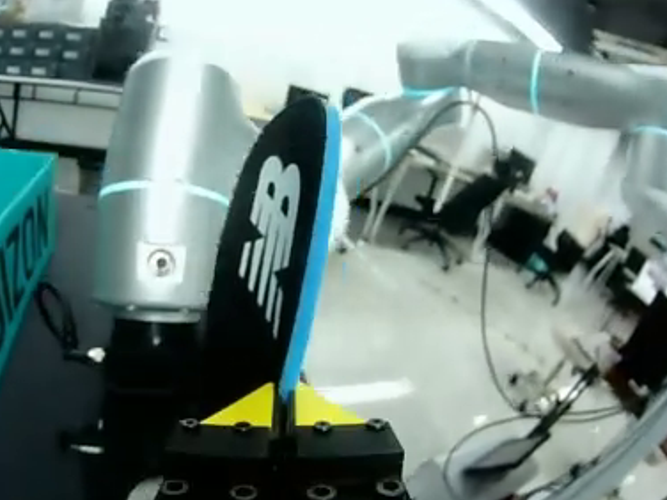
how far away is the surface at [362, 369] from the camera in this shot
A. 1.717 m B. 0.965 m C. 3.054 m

A.

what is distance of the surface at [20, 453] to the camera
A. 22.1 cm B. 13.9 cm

A.

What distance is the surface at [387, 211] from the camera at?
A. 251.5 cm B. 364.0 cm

B.

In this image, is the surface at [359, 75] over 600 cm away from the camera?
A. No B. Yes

A.

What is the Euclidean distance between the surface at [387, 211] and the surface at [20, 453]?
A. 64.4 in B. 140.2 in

B.

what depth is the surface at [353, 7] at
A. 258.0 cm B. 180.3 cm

A.

